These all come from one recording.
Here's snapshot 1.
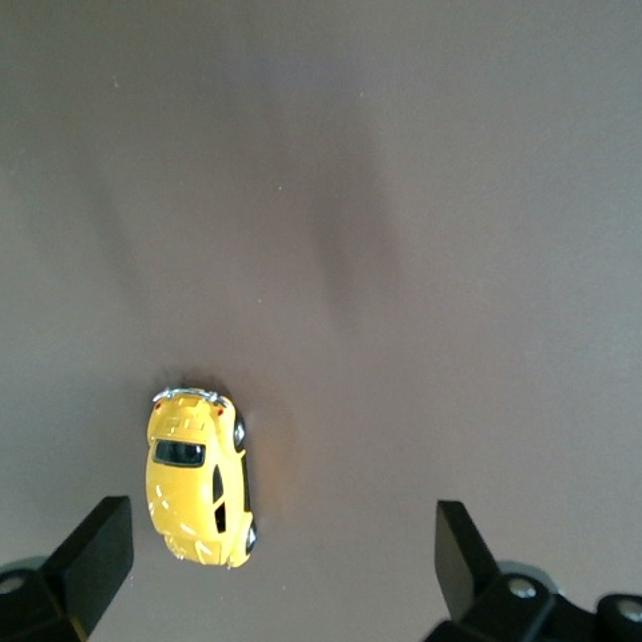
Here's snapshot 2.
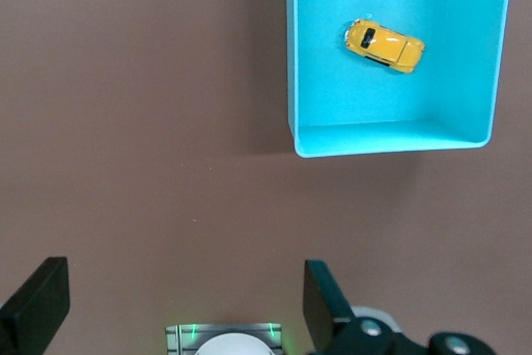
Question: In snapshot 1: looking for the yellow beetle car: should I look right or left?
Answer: left

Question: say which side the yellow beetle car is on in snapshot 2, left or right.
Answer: right

